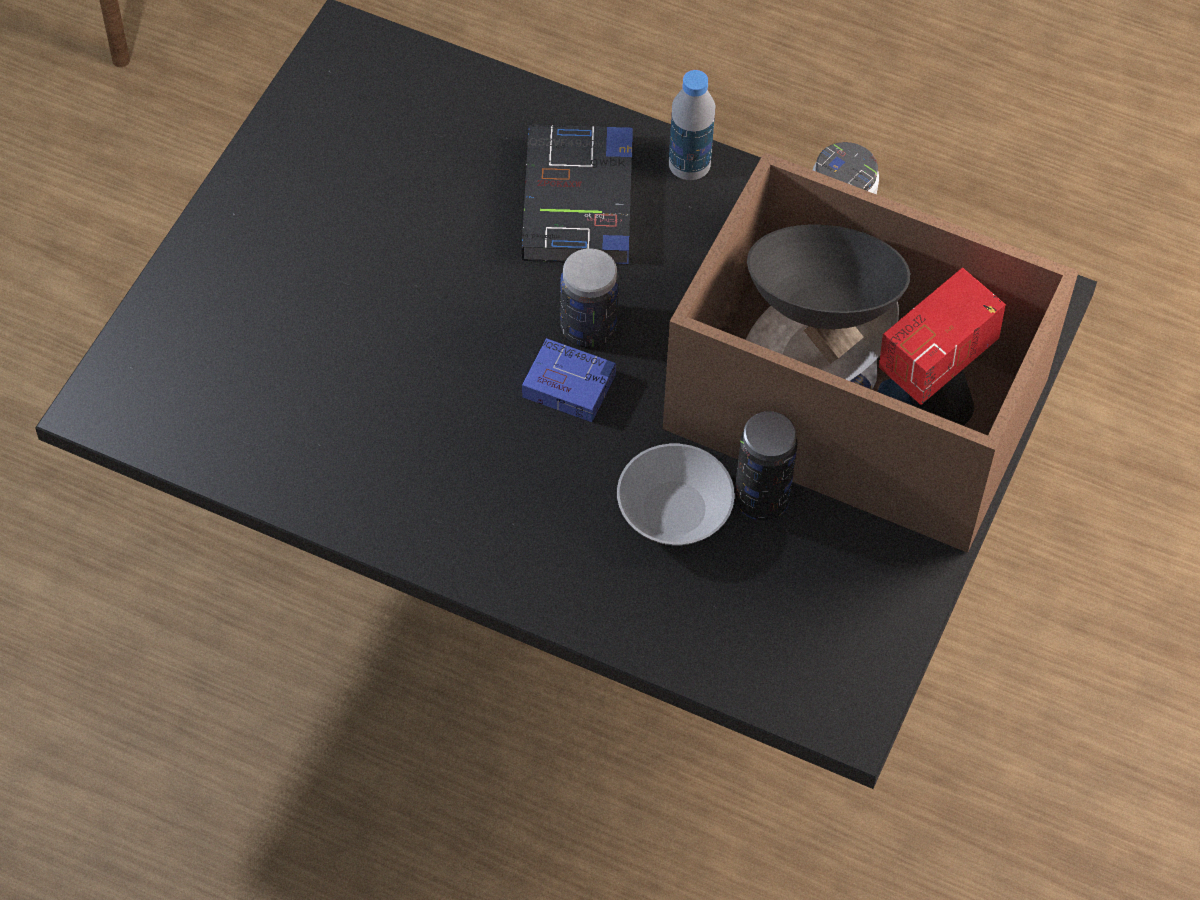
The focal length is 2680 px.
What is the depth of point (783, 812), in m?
3.594
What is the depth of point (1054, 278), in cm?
297.4
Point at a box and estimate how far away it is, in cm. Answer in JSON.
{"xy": [569, 380], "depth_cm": 310.9}
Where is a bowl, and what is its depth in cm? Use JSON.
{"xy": [675, 494], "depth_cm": 305.7}
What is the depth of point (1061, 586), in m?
3.785
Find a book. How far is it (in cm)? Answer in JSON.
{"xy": [577, 192], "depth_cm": 325.3}
